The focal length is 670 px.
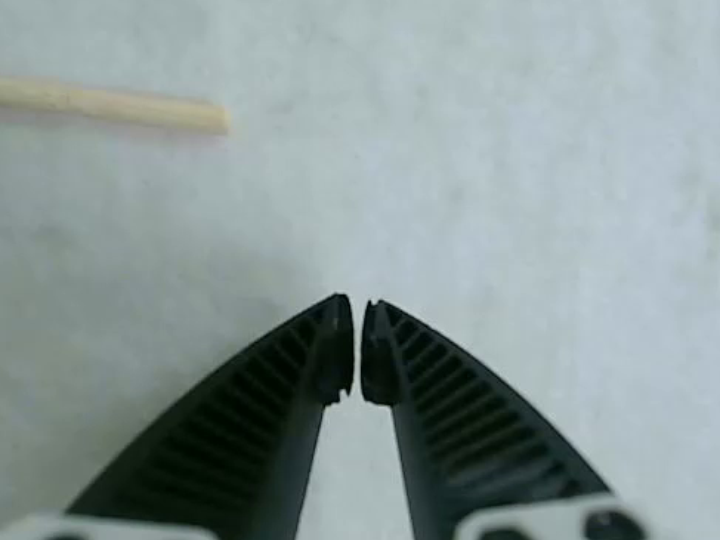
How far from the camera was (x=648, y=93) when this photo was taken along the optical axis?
215 mm

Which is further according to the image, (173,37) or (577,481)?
(173,37)

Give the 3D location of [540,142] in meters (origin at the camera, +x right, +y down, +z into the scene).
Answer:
(0.056, -0.039, 0.204)

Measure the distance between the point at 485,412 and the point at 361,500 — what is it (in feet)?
0.36

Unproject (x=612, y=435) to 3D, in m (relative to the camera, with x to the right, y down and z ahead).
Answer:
(0.085, 0.055, 0.226)

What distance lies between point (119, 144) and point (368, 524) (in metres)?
0.12

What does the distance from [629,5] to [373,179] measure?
0.10 metres

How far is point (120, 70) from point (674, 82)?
0.17 m

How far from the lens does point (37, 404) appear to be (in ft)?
0.55

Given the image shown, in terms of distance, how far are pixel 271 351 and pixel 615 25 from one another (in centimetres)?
16.1

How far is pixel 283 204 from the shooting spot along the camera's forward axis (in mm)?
180

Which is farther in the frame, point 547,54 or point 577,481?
point 547,54

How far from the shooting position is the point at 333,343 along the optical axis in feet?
0.40

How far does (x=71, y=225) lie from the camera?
16.6 centimetres

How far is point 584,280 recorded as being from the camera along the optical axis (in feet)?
0.71

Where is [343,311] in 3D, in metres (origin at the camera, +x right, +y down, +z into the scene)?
(-0.003, 0.008, 0.133)

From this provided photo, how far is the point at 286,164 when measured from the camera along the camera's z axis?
0.18 m

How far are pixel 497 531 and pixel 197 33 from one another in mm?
138

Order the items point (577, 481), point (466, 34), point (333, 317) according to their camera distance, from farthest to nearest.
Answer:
point (466, 34), point (333, 317), point (577, 481)

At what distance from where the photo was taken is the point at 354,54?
18.1cm

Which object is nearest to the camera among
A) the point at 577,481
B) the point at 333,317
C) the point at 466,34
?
the point at 577,481

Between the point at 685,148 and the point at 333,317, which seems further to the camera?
the point at 685,148

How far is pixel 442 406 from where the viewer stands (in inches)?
3.96
